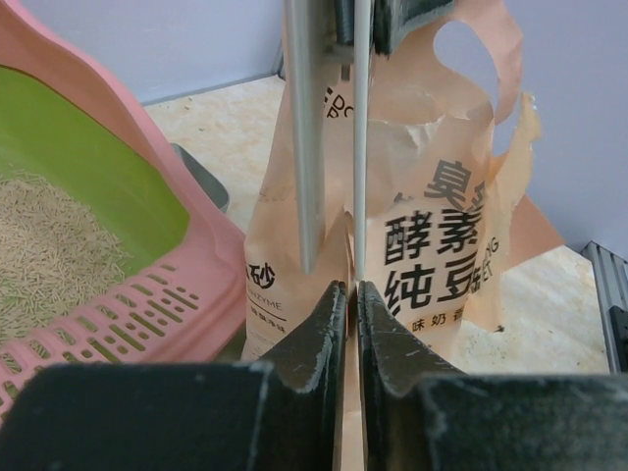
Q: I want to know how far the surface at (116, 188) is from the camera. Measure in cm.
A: 40.5 cm
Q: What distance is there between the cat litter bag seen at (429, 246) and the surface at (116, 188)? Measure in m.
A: 0.333 m
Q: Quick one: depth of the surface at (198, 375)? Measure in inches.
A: 1.6 in
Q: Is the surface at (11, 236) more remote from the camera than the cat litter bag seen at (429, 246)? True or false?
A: True
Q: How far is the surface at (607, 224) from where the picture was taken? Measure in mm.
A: 765 mm
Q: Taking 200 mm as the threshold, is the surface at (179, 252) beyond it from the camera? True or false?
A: True
